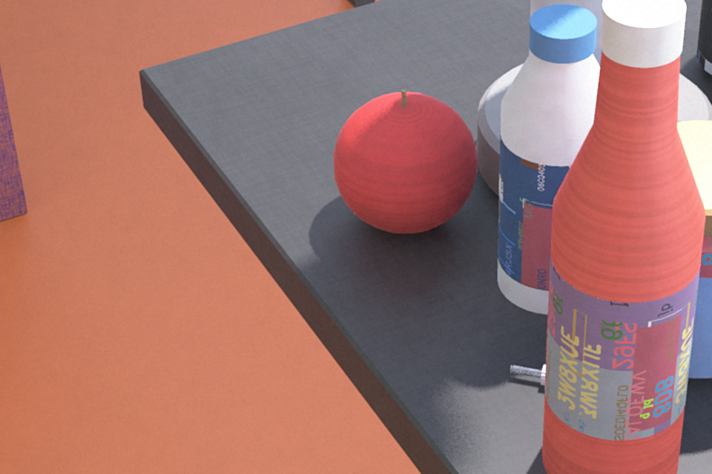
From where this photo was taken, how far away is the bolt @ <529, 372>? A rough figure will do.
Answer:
82 cm
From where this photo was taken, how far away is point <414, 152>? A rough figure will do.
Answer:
87 cm
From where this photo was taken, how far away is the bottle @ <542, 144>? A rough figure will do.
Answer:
80 cm
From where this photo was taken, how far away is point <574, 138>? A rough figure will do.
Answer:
80 cm
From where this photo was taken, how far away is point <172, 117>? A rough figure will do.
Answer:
102 cm
